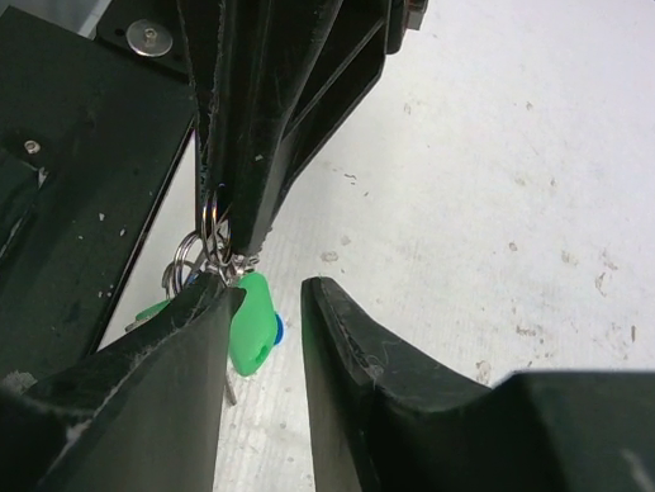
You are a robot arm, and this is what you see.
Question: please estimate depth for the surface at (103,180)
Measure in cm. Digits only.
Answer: 31.1

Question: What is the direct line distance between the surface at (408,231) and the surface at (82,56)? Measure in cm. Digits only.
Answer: 24.2

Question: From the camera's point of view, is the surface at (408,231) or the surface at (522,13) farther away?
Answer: surface at (522,13)

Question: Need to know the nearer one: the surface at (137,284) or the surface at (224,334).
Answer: surface at (224,334)

